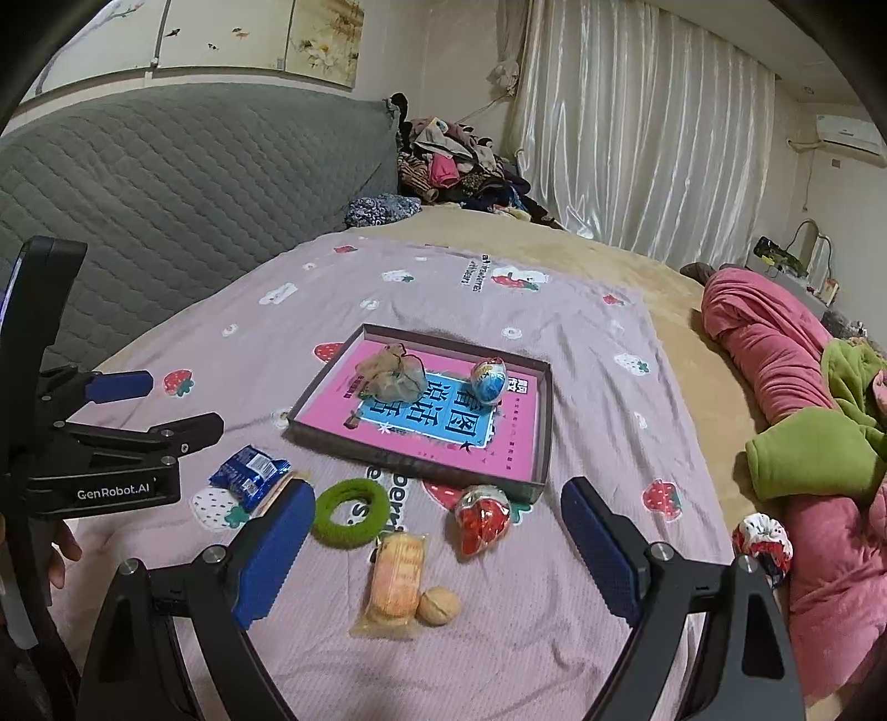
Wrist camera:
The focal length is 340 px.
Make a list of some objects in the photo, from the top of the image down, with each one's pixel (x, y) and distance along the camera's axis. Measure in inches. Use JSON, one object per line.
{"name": "clothes pile", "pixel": [439, 161], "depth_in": 61.8}
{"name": "blue chocolate egg", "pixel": [489, 377], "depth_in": 17.1}
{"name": "blue snack packet", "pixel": [250, 474], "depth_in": 12.3}
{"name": "red foil chocolate egg", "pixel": [482, 513], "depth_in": 11.1}
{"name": "green fuzzy ring", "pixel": [331, 534], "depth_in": 10.9}
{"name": "packaged bread", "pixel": [391, 609], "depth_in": 8.7}
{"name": "pink blanket", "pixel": [534, 636], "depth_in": 8.9}

